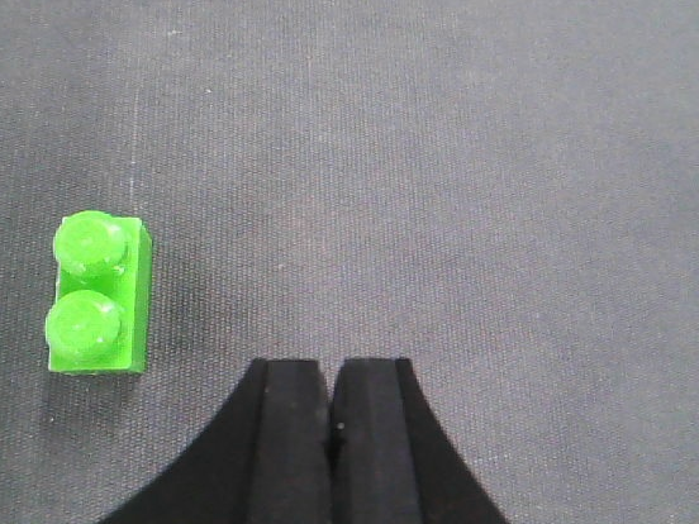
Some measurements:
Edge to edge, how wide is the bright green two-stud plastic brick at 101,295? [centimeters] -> 4.0 centimeters
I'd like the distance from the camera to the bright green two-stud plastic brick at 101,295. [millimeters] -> 246 millimeters, roughly.
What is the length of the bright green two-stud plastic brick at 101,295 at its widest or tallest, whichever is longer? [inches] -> It comes to about 2.5 inches.
